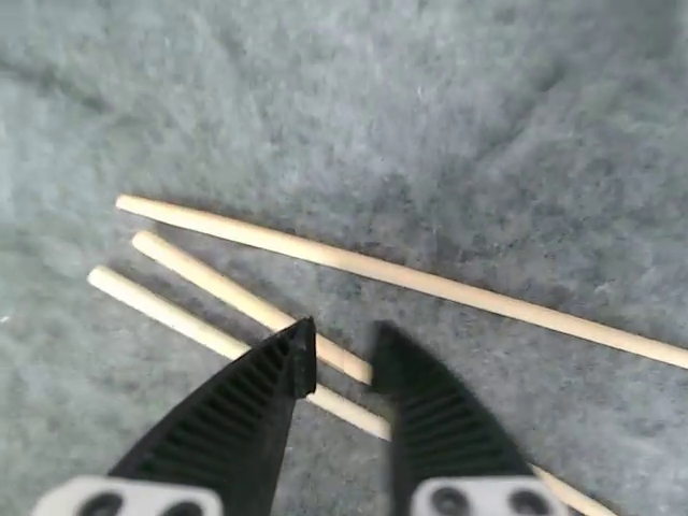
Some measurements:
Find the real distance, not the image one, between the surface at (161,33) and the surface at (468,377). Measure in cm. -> 13 cm.
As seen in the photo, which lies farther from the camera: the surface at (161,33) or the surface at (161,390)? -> The surface at (161,390).
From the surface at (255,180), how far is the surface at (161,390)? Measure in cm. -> 7 cm.
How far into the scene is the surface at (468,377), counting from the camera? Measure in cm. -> 15 cm.
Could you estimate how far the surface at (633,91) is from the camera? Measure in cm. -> 13 cm.
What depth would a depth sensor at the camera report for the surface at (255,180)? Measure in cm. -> 13 cm.
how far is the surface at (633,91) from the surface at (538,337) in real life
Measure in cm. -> 7 cm.
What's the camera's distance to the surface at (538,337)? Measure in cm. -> 15 cm.
